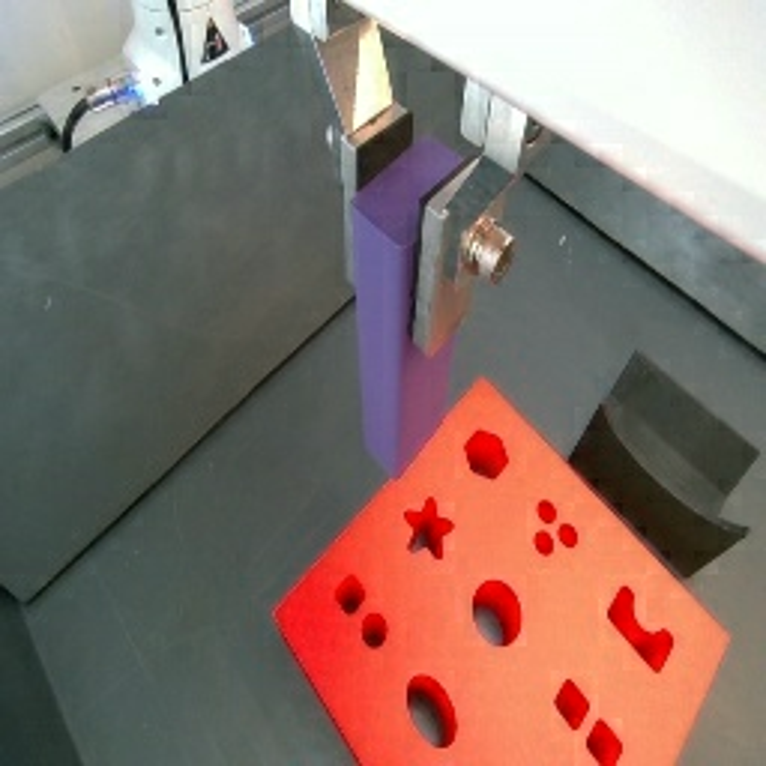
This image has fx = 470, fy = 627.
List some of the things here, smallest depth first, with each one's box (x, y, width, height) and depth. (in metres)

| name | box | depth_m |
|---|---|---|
| red board with holes | [275, 380, 452, 386] | 0.366 |
| black curved block | [569, 353, 188, 224] | 0.437 |

